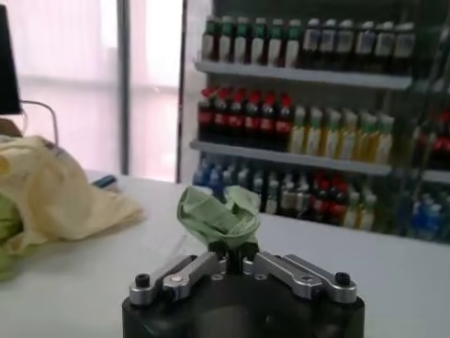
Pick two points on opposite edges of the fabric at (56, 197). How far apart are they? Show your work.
Physical size: about 16.6 cm
Edges: (36, 137), (70, 239)
Size in pixels = sqrt((70 - 36)^2 + (239 - 137)^2) = 108 px
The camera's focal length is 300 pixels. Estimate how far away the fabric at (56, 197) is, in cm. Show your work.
Distance from the camera = focal length * physical size / size in pixels = 300 * 16.6 / 108 = 46.1 cm
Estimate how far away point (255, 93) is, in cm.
147.4
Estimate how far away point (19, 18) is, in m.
2.156
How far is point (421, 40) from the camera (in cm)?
116.9
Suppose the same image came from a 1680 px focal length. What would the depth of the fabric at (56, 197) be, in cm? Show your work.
Distance from the camera = focal length * physical size / size in pixels = 1680 * 16.6 / 108 = 258.2 cm
